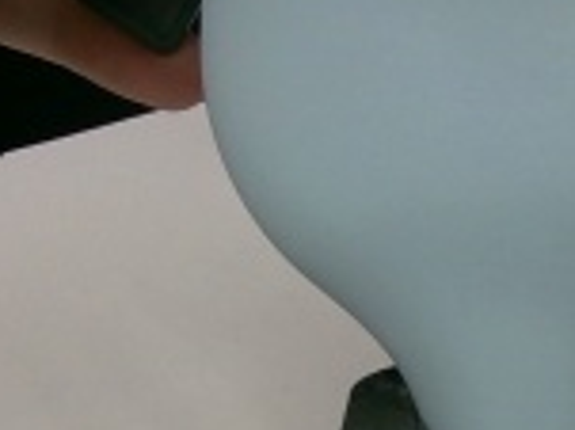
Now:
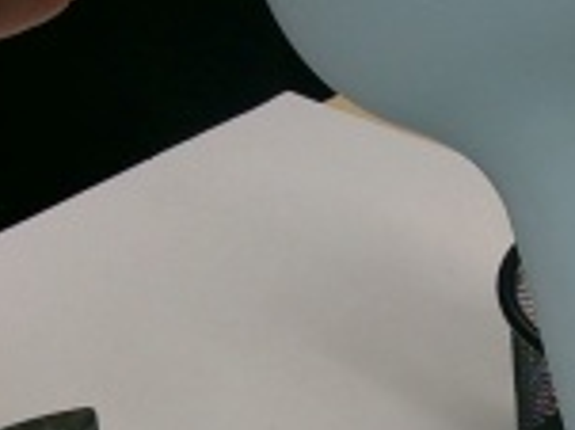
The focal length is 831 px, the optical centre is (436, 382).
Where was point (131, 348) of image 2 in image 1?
[152, 282]
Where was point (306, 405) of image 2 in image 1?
[324, 370]
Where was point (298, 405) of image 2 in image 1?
[316, 368]
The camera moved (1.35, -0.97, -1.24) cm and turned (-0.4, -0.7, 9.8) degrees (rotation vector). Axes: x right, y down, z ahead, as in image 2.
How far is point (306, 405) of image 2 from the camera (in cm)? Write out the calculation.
In image 1: (324, 370)
Lens distortion: small
With the camera's turn undone = (324, 370) rotated by (0.4, 0.7, -9.8) degrees = (333, 383)
Disparity in x = 333 - 306 = 27 px
Pixels from centre = 333 - 436 = -103 px
Depth = (focal length * move right - pixels from centre * move ahead) / disparity = (831 * 1.35 - (-103) * (-1.24)) / 27 = (1121.85 - 127.72) / 27 = 994.13 / 27 = 36.8 cm
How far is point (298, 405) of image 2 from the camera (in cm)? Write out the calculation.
In image 1: (316, 368)
Lens distortion: small
With the camera's turn undone = (316, 368) rotated by (0.4, 0.7, -9.8) degrees = (325, 382)
Disparity in x = 325 - 298 = 27 px
Pixels from centre = 325 - 436 = -111 px
Depth = (focal length * move right - pixels from centre * move ahead) / disparity = (831 * 1.35 - (-111) * (-1.24)) / 27 = (1121.85 - 137.64) / 27 = 984.21 / 27 = 36.5 cm
